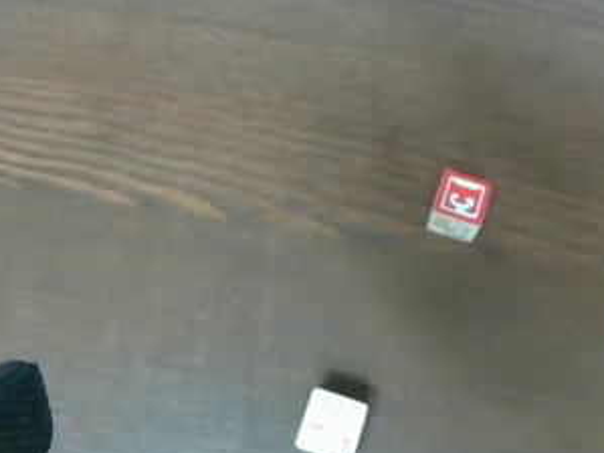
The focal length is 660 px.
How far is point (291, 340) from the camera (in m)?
0.384
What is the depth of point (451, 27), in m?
0.482
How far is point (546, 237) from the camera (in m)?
0.414
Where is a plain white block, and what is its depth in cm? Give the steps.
Pixel: (328, 437)
Edge pixels: (303, 416), (359, 435)
Size in pixels = √((359 - 303)² + (435 - 416)²) = 59 px
True size ≈ 3.0 cm
Depth = focal length · true size / size in pixels = 660 · 3.0 / 59 = 33.6 cm
